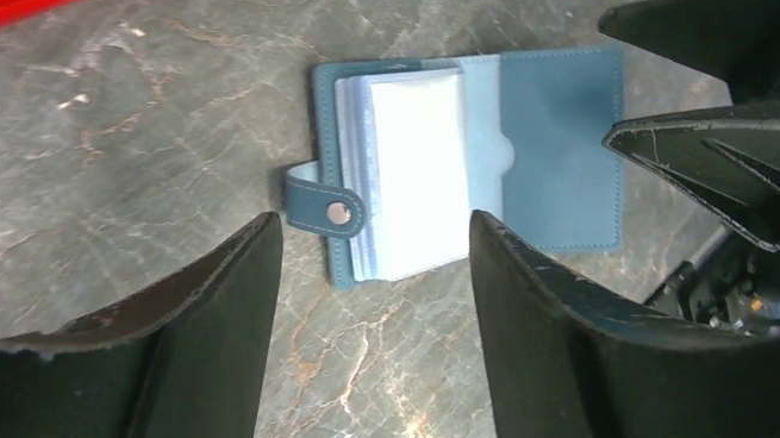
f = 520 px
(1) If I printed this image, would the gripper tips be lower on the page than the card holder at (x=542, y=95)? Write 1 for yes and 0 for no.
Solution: 1
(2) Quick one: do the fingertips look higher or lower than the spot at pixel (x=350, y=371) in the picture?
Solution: higher
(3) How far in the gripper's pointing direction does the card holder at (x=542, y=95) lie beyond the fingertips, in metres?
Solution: about 0.103 metres
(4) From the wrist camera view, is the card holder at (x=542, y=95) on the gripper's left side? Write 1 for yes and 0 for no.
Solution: 0
